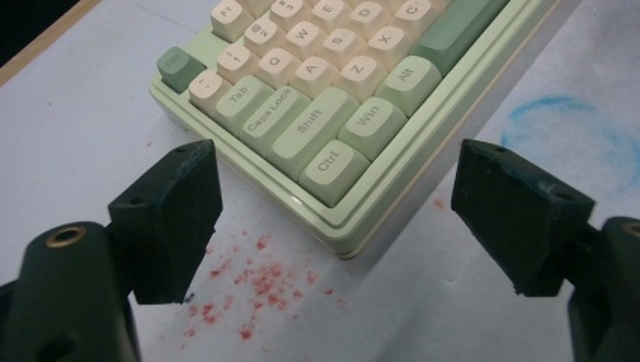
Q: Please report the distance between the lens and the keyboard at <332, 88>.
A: 5 in.
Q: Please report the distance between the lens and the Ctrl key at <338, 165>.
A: 5 in.
